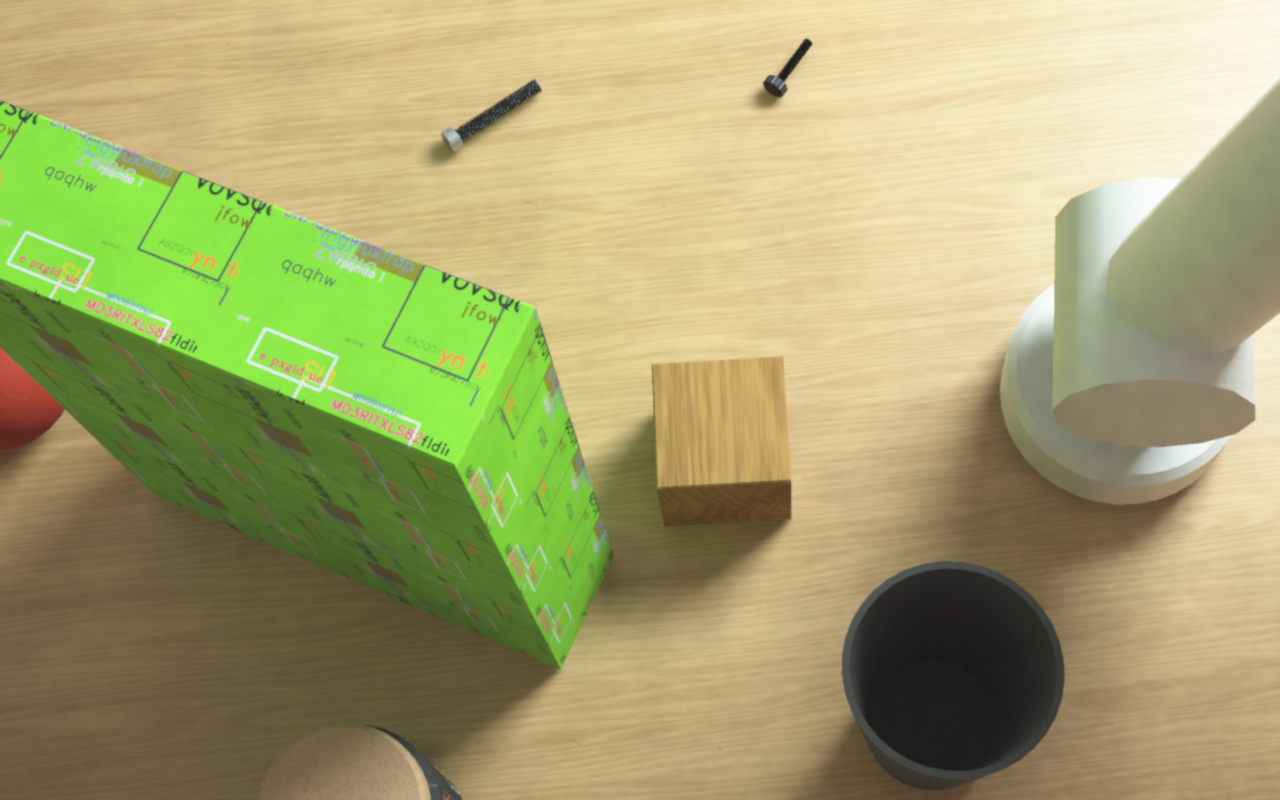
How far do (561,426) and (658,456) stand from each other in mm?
141

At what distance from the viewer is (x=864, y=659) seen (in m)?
0.77

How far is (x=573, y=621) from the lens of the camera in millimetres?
829

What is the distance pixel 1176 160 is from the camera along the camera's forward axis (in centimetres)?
90.8

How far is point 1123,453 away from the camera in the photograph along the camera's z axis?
2.701ft

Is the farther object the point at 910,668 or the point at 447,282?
the point at 910,668

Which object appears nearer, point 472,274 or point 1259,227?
point 1259,227

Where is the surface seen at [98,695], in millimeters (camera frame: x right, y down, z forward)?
(-243, 133, 855)

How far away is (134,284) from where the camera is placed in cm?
60.3

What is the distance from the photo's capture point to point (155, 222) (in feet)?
2.00

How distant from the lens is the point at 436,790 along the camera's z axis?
2.454 feet

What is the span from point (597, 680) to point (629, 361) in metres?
0.15

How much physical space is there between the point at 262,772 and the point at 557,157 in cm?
32.4

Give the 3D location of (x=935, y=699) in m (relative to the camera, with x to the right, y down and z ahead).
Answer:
(0.128, 0.130, 0.823)

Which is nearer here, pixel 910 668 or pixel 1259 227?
pixel 1259 227

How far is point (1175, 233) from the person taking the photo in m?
0.69

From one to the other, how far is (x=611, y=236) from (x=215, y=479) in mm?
240
